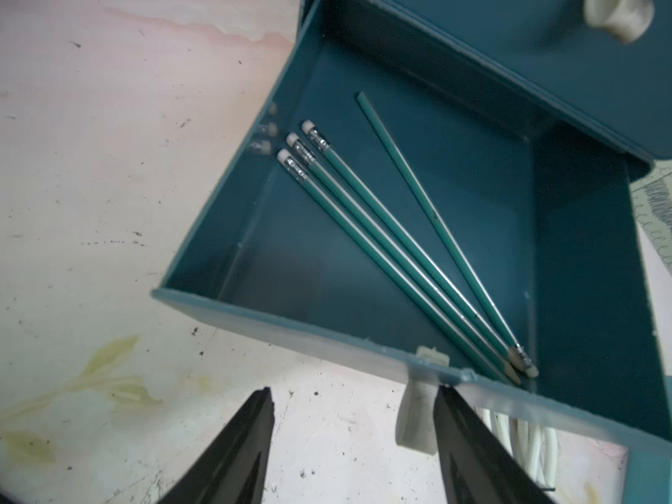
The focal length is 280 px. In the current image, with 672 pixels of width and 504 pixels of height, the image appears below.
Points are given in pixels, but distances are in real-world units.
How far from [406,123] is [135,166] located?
0.20 m

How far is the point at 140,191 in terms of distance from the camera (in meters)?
0.21

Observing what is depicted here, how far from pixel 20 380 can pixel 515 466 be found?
229 millimetres

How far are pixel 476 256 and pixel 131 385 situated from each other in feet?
0.71

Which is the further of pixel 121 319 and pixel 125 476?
pixel 121 319

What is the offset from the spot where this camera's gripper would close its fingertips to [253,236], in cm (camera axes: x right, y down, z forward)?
(-4.6, -5.6, 4.4)

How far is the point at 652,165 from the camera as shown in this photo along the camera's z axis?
0.13m

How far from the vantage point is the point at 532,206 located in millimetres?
197

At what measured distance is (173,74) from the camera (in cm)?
25.1

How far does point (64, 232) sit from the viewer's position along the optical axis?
189 millimetres

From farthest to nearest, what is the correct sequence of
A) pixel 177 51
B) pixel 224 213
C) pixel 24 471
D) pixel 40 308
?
1. pixel 177 51
2. pixel 40 308
3. pixel 24 471
4. pixel 224 213

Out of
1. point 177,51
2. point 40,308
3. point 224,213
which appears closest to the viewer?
point 224,213

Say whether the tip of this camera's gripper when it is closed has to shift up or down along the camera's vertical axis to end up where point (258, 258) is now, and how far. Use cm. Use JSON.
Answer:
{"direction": "up", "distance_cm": 4.6}

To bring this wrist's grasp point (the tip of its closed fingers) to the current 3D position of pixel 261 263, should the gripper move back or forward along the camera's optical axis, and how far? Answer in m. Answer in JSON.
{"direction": "forward", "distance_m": 0.041}

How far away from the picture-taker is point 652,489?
221mm

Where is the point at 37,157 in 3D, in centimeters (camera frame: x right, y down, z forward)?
(-19.7, -5.9, 20.0)

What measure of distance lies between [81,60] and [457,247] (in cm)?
31.3

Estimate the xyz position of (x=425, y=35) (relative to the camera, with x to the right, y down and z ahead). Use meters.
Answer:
(0.037, -0.083, 0.111)

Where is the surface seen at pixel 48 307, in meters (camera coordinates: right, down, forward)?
(-0.164, 0.030, 0.175)

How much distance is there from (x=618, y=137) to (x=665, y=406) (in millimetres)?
110

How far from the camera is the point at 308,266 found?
0.469 ft

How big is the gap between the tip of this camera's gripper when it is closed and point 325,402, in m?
0.11

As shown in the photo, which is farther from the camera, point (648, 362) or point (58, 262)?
point (58, 262)

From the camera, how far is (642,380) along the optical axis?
0.11 metres

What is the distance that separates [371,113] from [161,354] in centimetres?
19.2

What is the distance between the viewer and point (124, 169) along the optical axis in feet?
0.70

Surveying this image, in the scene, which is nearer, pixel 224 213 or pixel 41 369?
pixel 224 213
